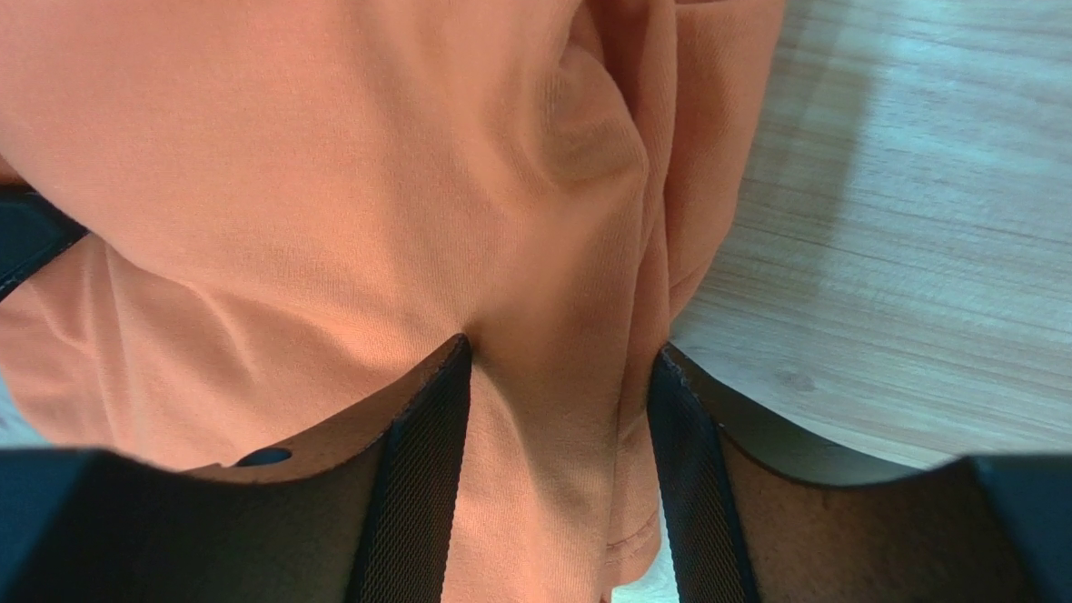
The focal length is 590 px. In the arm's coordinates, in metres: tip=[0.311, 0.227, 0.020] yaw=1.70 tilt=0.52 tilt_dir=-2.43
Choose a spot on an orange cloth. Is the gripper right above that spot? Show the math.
Orange cloth: pixel (382, 146)
Where the gripper would land: (560, 341)
Gap right in the picture ≈ -0.039 m
Gap up in the picture ≈ 0.049 m
Picture right, in the arm's axes = (cos(yaw), sin(yaw)) = (cos(1.70), sin(1.70)) = (-0.129, 0.992)
Picture up, in the arm's axes = (-sin(yaw), cos(yaw)) = (-0.992, -0.129)
Move = gap right × picture right + gap up × picture up = -0.039 × (-0.129, 0.992) + 0.049 × (-0.992, -0.129) = (-0.044, -0.045) m
Goal = tip + move = (0.311, 0.227) + (-0.044, -0.045) = (0.267, 0.182) m
Distance to move = √((-0.044)² + (-0.045)²) = 0.063 m
Lined up (within 0.02 m)? 0.063 ≥ 0.02, so no
